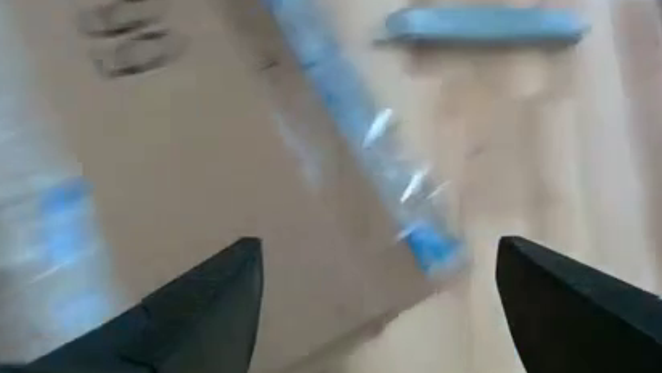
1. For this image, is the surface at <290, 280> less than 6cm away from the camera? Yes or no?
No
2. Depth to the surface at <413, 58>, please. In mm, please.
388mm
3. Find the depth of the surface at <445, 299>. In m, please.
0.321m
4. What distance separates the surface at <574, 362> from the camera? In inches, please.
3.1in
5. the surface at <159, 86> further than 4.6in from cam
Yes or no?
Yes
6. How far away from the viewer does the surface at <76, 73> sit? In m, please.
0.174m
